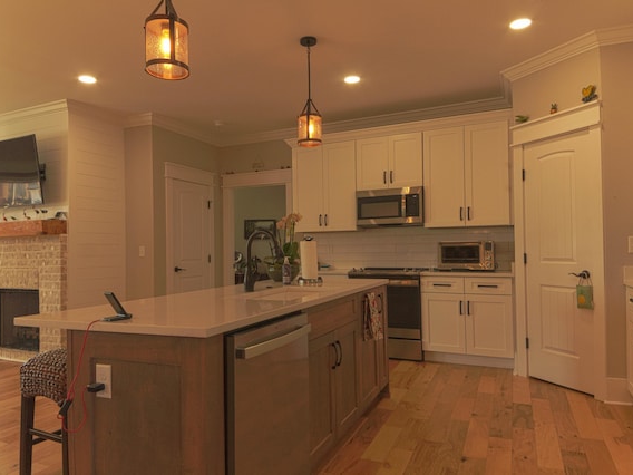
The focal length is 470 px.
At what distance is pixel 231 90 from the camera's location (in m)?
4.50

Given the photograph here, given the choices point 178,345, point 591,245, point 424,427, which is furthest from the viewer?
point 591,245

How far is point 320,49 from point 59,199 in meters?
3.08

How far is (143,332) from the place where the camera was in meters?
1.57

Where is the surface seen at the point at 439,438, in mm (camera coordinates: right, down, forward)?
(732, 1197, 2786)

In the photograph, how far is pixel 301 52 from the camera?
3.65m

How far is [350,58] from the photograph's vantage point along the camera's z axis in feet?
12.4

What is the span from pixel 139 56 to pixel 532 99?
326 centimetres

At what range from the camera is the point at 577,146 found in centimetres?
359

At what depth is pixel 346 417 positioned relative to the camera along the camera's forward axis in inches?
104

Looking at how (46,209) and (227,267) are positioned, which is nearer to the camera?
(46,209)

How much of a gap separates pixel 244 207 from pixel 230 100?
4.57m

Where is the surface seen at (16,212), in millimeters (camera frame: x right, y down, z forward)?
(-3302, -276, 5070)

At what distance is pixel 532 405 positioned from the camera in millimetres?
3353

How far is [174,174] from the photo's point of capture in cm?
553

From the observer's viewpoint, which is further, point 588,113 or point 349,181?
point 349,181

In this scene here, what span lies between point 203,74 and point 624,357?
13.1 feet

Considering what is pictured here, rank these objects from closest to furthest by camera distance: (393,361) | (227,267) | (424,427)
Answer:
(424,427) < (393,361) < (227,267)

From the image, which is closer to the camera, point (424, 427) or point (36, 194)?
point (424, 427)

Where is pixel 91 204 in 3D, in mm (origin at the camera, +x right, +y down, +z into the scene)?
(-2405, -352, 4952)

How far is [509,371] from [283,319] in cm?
306

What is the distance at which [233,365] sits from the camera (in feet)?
5.25

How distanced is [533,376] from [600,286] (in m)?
1.03
